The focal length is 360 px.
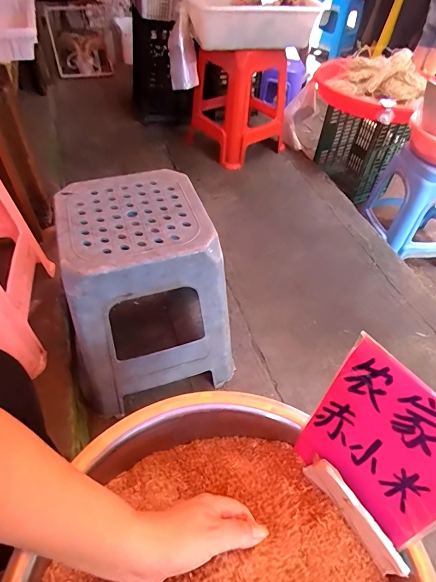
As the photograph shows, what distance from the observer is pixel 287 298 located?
1.152 meters

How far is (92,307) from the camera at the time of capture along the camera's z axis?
628 millimetres

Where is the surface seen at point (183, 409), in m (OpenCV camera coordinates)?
(-0.043, 0.150, 0.460)

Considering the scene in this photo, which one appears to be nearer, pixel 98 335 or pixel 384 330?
pixel 98 335

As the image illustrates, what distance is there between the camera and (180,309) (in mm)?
1050

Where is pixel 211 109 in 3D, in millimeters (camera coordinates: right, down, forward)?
(-28, -810, 1622)

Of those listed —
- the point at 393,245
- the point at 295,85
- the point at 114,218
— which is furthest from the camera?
the point at 295,85

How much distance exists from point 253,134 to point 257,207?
1.132ft

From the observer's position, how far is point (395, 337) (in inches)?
41.75

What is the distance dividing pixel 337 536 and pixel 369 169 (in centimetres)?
154.7

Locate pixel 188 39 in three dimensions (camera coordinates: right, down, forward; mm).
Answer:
(-104, -878, 1274)

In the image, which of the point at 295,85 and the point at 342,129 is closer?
the point at 342,129

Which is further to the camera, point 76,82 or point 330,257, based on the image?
point 76,82

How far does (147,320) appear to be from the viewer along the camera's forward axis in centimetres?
103.1

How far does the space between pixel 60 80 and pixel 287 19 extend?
97.7 cm

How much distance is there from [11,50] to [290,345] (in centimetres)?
90.0

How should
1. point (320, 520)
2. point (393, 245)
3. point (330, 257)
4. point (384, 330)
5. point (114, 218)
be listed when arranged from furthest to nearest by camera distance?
point (393, 245) > point (330, 257) > point (384, 330) > point (114, 218) > point (320, 520)

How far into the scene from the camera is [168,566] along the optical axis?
0.284m

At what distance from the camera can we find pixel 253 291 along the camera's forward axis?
45.42 inches

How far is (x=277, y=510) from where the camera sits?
1.274 ft

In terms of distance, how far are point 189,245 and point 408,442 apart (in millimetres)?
431

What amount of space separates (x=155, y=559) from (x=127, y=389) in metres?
0.549

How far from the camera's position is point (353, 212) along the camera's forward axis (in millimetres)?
1405
